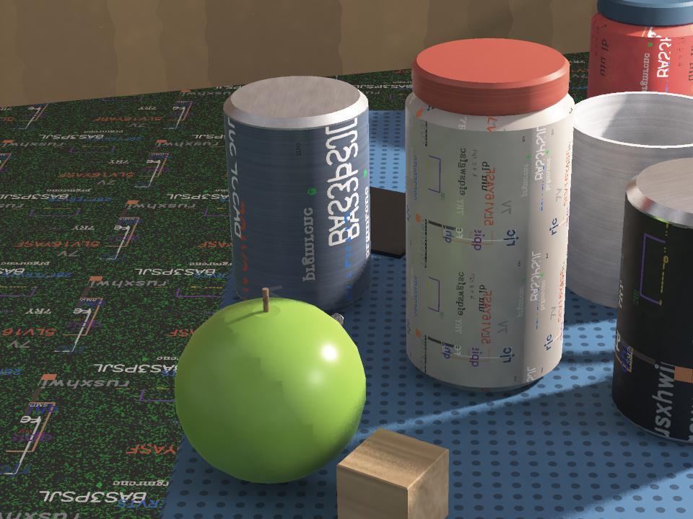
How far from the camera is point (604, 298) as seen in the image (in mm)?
735

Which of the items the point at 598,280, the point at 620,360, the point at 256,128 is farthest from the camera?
the point at 598,280

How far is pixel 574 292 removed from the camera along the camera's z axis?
751 millimetres

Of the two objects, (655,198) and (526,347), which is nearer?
(655,198)

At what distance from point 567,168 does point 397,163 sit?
306 mm

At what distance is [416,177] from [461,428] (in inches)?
4.52

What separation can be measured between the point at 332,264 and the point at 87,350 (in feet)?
6.132

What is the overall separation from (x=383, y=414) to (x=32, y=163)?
2846 mm

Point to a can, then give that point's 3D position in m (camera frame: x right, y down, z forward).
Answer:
(299, 190), at (-0.023, -0.034, 0.698)

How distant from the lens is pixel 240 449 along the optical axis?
56.1 cm

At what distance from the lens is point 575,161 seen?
0.724m

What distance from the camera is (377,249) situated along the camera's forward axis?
2.623ft

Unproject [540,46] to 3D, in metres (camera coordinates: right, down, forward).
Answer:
(0.088, -0.097, 0.640)

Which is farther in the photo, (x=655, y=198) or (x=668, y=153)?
(x=668, y=153)

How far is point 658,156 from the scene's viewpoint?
693 millimetres

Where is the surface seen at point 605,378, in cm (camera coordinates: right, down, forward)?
(12.3, 5.7, 66.9)

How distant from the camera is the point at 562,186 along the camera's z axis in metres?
0.627

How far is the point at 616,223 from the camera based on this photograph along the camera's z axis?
71.5 cm
